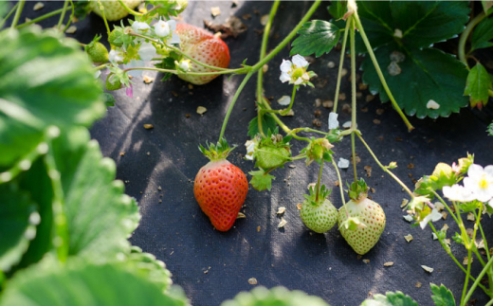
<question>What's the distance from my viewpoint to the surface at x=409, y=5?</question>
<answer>16 inches</answer>
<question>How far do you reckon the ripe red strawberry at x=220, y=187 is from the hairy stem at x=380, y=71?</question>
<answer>4 inches</answer>
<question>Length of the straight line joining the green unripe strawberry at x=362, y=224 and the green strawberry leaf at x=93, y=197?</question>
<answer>5 inches</answer>
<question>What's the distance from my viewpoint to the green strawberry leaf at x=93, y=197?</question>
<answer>10 inches</answer>
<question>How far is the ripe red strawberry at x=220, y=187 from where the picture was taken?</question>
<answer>14 inches</answer>
